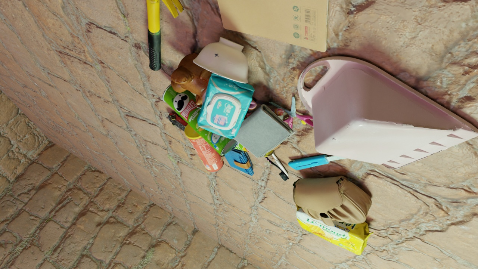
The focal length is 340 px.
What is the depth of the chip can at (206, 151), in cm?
113.8
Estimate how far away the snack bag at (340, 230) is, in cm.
110.0
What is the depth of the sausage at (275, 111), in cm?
82.4
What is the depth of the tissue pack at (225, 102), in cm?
71.3
